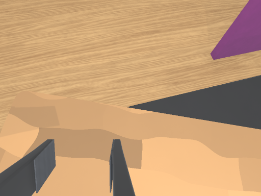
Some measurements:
1. I need the actual distance from the point at column 2, row 13 to the point at column 20, row 127, not the on-screen one. Roughly is fine.
Approx. 1526 mm.
2. I need the actual distance from the point at column 238, row 28 to the point at column 155, row 6, not the on-screen one. Roughly is fine.
Approx. 672 mm.
3. I need the actual distance from the point at column 231, row 186 to the point at column 78, row 52, not the on-screen one. Roughly is fine.
Approx. 1270 mm.
4. Which sits in front relative to the camera, the point at column 66, row 112 or the point at column 155, row 6?
The point at column 66, row 112.
5. Quick sanity check: the point at column 20, row 127 more than 100 mm out from the camera? True or false?
True.
6. Which of the point at column 238, row 28 and the point at column 78, row 52 is at the greater distance from the camera?
The point at column 78, row 52.
7. Depth to the point at column 2, row 13, please. Roughly is fine.
Approx. 1426 mm.
8. Compute the depth of the point at column 231, row 186 in camera coordinates. Roughly is fine.
Approx. 238 mm.
